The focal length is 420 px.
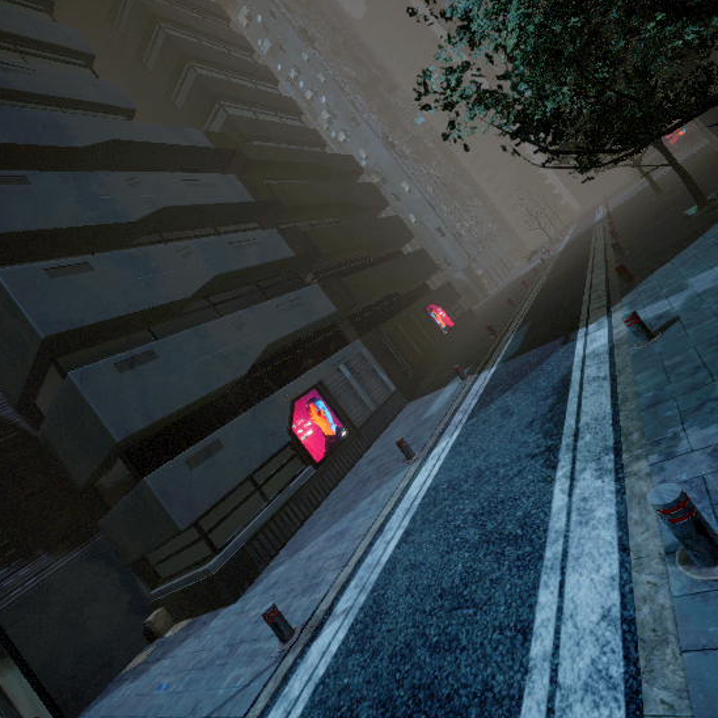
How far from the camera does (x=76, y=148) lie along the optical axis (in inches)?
515

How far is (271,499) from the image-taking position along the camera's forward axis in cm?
1172

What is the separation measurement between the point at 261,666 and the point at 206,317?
1131 cm

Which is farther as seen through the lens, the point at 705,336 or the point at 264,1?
the point at 264,1

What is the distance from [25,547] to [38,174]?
1009 centimetres

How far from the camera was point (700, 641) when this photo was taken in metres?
2.64

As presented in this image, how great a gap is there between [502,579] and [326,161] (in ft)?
88.7

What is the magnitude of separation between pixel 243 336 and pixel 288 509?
566cm

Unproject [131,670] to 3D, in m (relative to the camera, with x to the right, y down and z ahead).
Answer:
(-5.56, 7.58, 10.25)

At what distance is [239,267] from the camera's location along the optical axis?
15.3m

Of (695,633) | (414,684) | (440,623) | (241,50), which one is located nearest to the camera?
(695,633)

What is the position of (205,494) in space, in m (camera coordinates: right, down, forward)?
(-3.79, 3.31, 10.27)

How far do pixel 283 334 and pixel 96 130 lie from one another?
937 centimetres

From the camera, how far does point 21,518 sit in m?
10.8

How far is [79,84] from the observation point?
52.4ft

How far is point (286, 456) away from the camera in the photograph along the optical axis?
12885mm

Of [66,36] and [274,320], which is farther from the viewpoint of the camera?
[66,36]

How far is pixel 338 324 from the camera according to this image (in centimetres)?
2189

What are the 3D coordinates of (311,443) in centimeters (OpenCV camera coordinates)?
(-154, 267, 1334)

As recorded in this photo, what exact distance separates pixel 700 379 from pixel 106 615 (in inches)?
548

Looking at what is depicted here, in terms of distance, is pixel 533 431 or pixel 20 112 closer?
pixel 533 431

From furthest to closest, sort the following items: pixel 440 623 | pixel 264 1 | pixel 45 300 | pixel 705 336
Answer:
pixel 264 1 → pixel 45 300 → pixel 705 336 → pixel 440 623

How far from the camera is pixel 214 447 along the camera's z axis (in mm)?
11114
